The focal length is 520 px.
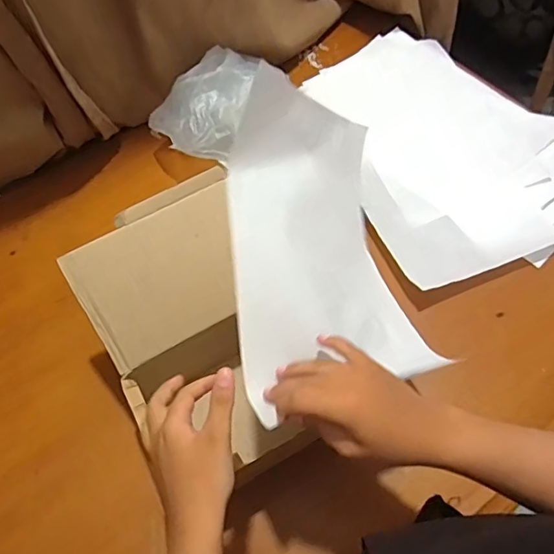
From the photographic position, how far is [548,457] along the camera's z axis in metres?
0.372

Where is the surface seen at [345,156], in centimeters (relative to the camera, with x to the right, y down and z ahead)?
(7.8, -13.7, 59.0)

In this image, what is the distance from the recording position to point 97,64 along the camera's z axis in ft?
2.390

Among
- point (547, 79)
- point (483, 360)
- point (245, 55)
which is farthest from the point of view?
point (547, 79)

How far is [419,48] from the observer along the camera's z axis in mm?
852

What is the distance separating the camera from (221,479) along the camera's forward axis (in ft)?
1.258

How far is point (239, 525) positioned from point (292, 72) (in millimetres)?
702

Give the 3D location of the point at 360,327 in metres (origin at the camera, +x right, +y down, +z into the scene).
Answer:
(0.083, 0.050, 0.519)

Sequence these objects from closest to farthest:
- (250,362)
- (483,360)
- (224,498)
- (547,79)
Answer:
(224,498) → (250,362) → (483,360) → (547,79)

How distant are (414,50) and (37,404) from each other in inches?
30.48

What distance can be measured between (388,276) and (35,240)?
510 mm

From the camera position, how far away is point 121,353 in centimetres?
54.4

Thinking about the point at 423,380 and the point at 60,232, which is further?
the point at 60,232

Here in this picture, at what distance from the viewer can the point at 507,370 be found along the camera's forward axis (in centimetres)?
61.6

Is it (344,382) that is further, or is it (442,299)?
(442,299)

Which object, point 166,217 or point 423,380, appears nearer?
point 166,217

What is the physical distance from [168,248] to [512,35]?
163.6 centimetres

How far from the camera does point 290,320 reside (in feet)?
1.534

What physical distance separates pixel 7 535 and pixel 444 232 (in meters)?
0.641

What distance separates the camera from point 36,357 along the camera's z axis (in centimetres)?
68.9

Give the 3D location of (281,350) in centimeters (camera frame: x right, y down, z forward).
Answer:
(0.4, 6.5, 45.9)

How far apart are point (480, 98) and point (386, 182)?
0.210m

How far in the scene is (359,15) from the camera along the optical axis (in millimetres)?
936
